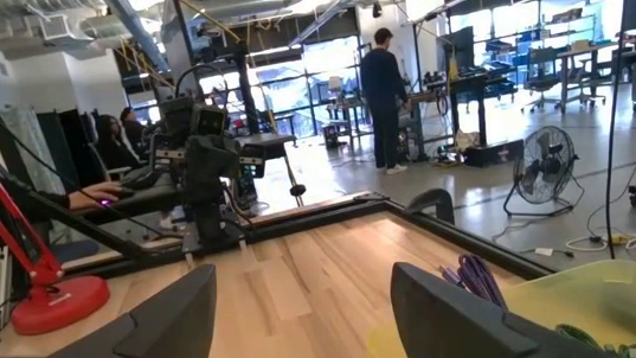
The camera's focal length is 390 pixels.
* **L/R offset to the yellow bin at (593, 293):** 28.1 cm to the right
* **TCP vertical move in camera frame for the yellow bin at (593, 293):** down
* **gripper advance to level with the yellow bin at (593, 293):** 20.2 cm
